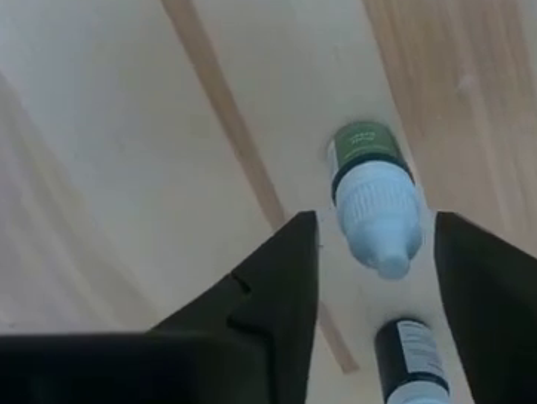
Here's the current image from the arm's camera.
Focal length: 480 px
* **fingertips to the white cap at pixel column 377, row 195:** 0.9 cm
